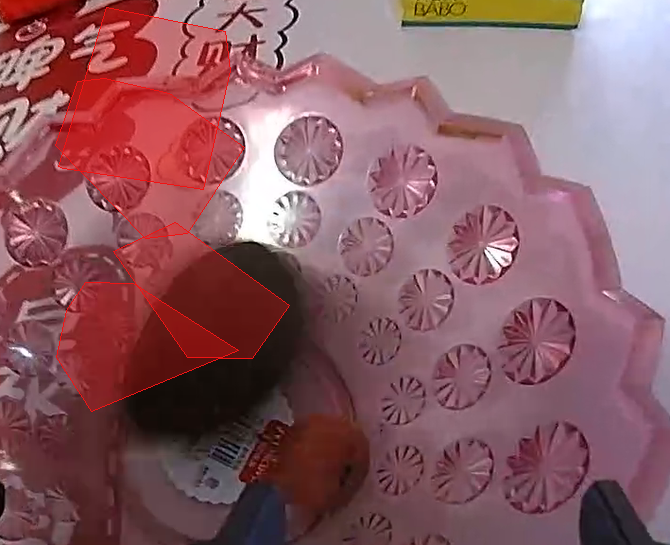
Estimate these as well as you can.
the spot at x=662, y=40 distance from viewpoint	37.8 centimetres.
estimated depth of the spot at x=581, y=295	16.9 centimetres.
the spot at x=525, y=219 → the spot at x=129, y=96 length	17.2 centimetres.
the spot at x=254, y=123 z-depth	24.1 centimetres.
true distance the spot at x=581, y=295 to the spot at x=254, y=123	15.0 centimetres.
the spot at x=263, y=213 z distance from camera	24.3 centimetres.
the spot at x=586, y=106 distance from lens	32.1 centimetres.
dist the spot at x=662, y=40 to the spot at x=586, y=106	14.3 centimetres.
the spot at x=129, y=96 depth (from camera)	23.4 centimetres.
